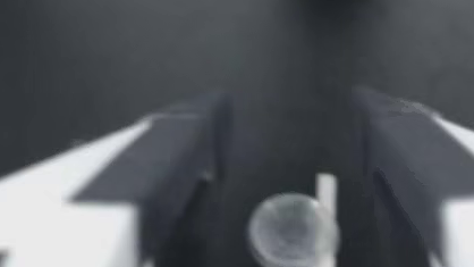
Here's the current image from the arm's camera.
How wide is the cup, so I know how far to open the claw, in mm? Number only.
43
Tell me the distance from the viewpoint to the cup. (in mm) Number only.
371
